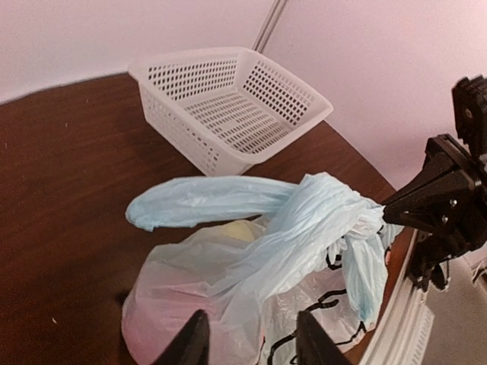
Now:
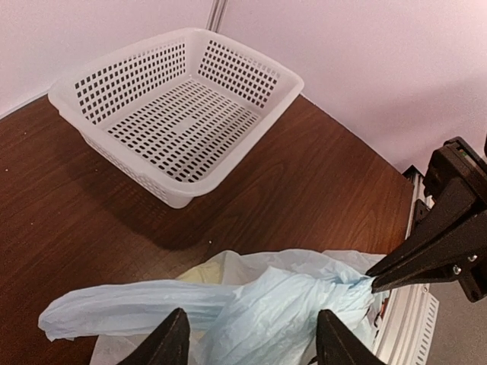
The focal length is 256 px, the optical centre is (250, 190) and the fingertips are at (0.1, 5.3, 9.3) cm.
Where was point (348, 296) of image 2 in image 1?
[369, 210]
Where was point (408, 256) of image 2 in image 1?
[407, 193]
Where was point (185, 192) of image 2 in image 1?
[240, 158]
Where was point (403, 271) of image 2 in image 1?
[404, 203]
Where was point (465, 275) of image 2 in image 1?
[452, 227]
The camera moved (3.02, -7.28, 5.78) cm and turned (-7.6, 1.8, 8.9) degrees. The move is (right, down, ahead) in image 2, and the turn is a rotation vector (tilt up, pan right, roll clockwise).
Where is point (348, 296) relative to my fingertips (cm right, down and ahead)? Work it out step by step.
In image 1: (369, 210)
Lens distortion: too large to triangulate
Depth by eye ≈ 11.2 cm
Right of the camera ≈ 4.8 cm
Down from the camera ≈ 5.2 cm
Offset = (right, down, depth) − fingertips = (4.8, 5.2, 11.2) − (0.1, 5.3, 9.3) = (4.7, -0.1, 1.9) cm
Between the fingers? no
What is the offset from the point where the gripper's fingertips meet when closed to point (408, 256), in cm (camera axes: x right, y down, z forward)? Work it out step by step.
In image 1: (407, 193)
Lens distortion: too large to triangulate
Depth by eye ≈ 11.6 cm
Right of the camera ≈ 8.4 cm
Down from the camera ≈ 3.6 cm
Offset = (right, down, depth) − fingertips = (8.4, 3.6, 11.6) − (0.1, 5.3, 9.3) = (8.3, -1.7, 2.3) cm
Between the fingers? no
